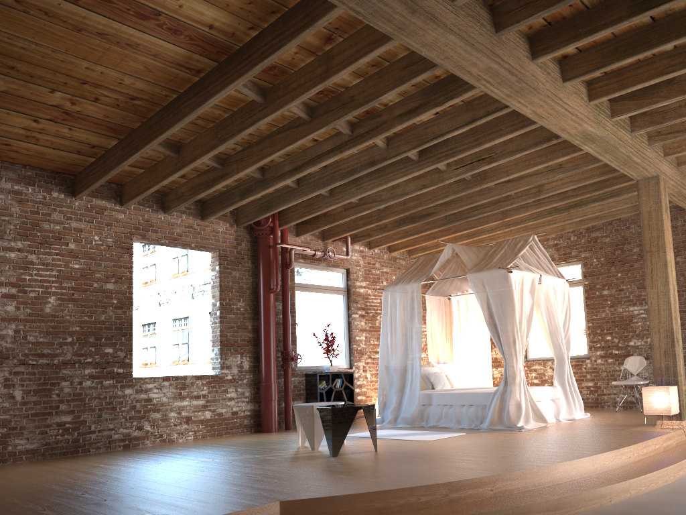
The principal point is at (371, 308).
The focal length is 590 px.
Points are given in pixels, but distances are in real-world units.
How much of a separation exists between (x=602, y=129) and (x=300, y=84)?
313cm

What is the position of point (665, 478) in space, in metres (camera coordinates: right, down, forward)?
(2.66, 1.54, 5.35)

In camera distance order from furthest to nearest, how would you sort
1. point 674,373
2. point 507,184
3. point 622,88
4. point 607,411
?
point 607,411, point 507,184, point 674,373, point 622,88

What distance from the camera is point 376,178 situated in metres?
7.82

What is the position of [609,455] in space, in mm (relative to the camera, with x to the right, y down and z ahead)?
(2184, 1347, 5419)

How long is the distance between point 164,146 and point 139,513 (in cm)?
423

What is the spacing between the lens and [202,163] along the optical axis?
7.20 metres

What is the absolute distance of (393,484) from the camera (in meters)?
4.31

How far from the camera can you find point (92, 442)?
7095 mm

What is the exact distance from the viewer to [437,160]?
7.14m

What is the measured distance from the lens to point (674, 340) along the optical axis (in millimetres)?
7196

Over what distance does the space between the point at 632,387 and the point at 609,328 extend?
109cm

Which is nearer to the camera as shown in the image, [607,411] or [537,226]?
[607,411]

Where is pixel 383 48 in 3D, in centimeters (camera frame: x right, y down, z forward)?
(8, -205, 466)

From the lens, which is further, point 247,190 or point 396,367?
point 396,367

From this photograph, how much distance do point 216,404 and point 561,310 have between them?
527cm

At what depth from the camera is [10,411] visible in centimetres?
649

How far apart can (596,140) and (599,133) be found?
0.49 feet

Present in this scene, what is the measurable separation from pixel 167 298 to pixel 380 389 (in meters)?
24.5

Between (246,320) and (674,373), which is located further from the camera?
(246,320)

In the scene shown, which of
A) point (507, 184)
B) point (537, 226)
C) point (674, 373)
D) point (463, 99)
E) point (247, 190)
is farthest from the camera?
point (537, 226)

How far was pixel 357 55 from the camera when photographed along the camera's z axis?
4802mm

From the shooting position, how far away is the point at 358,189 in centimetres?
805
